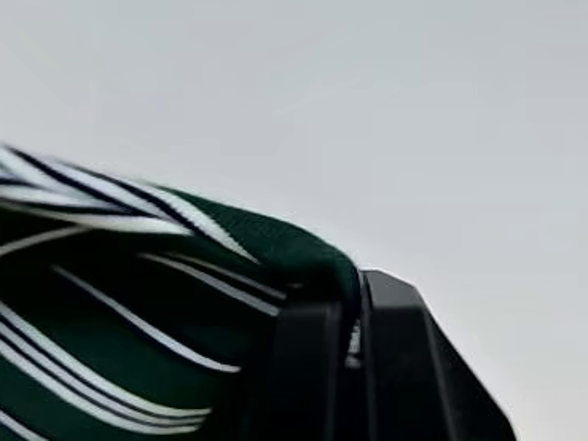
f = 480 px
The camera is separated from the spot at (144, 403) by 10.4 cm.
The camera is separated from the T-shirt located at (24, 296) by 10.6 cm.
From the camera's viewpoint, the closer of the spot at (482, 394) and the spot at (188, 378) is the spot at (482, 394).
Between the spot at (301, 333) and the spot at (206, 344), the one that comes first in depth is the spot at (301, 333).
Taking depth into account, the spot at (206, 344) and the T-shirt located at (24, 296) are 3.8 cm apart.
